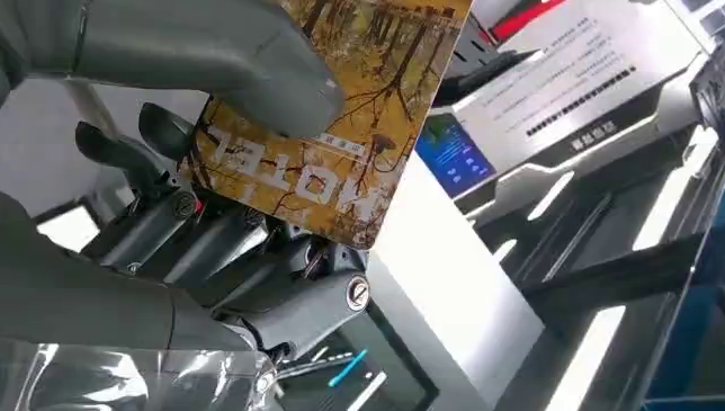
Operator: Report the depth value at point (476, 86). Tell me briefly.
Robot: 127cm or so.
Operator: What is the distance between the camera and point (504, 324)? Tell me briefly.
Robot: Roughly 368cm.
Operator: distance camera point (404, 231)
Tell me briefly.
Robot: Its depth is about 354cm.
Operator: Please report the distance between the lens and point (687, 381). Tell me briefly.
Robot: It's 228cm away.
